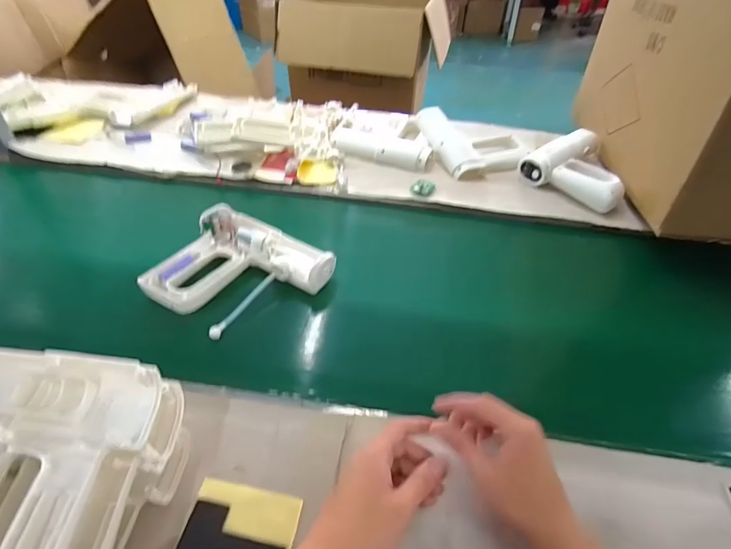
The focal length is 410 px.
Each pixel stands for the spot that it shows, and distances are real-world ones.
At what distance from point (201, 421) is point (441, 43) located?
5.047ft

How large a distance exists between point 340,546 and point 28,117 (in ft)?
3.213

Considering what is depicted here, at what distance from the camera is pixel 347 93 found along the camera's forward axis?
4.869ft

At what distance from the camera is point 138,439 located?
1.053 feet

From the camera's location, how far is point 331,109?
3.060ft

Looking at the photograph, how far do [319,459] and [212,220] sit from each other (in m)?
0.396

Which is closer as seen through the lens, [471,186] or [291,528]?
[291,528]

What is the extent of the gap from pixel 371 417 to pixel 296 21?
49.88 inches

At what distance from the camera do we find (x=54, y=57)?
1.400 metres

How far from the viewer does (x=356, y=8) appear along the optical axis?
1224 mm

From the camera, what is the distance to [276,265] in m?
0.574

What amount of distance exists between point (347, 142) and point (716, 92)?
0.579m

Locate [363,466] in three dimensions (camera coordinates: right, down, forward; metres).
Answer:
(-0.001, 0.161, 0.342)

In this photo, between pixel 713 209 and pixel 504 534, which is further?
pixel 713 209

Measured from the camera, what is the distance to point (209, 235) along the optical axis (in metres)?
0.613

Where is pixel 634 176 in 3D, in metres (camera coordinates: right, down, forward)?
(0.477, -0.174, 0.723)

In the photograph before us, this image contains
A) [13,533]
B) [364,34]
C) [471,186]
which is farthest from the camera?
[364,34]

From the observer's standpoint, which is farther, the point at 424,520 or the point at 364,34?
the point at 364,34

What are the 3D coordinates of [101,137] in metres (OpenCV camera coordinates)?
(-0.544, -0.282, 0.838)

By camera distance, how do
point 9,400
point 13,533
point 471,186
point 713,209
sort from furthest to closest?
point 471,186 → point 713,209 → point 9,400 → point 13,533

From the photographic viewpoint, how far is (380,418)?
434 mm

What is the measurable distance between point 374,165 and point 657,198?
0.482 m

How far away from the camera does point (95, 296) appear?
103.8 centimetres
